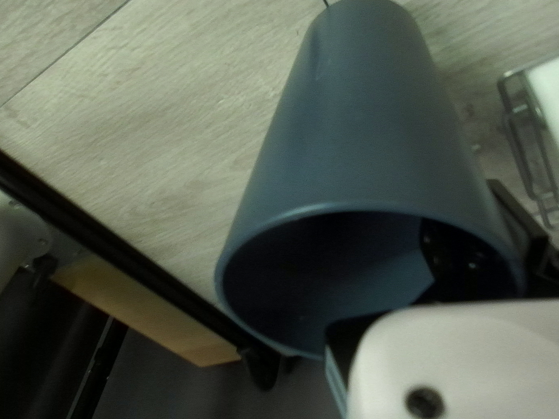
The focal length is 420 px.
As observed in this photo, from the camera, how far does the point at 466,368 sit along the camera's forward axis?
0.070m

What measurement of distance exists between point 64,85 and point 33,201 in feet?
0.505

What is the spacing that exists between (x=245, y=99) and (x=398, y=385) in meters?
0.265

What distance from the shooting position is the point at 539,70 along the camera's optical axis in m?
0.239

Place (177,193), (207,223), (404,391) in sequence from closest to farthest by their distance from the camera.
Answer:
(404,391) < (177,193) < (207,223)

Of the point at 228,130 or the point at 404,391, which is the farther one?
the point at 228,130

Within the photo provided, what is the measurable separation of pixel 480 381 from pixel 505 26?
0.246 m

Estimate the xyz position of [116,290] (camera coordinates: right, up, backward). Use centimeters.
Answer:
(-20.2, -10.1, -53.3)

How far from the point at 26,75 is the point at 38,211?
6.09 inches

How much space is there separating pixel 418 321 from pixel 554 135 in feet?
0.605

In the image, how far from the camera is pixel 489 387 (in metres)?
0.067

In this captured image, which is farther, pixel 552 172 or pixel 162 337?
pixel 162 337

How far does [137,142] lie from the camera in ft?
1.152

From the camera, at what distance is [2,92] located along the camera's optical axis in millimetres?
332

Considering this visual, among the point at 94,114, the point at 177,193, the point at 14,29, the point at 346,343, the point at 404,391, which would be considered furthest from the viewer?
the point at 177,193

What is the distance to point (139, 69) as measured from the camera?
0.984ft

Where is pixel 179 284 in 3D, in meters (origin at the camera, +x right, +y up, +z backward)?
(-0.119, -0.089, -0.505)

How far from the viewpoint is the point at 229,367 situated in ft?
2.155

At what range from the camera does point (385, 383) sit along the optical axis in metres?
0.070

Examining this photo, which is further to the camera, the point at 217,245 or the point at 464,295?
the point at 217,245

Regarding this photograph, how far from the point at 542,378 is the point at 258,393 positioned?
0.590 m

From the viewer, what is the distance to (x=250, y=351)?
566mm

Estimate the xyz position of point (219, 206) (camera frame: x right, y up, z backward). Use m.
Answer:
(-0.056, 0.003, -0.395)
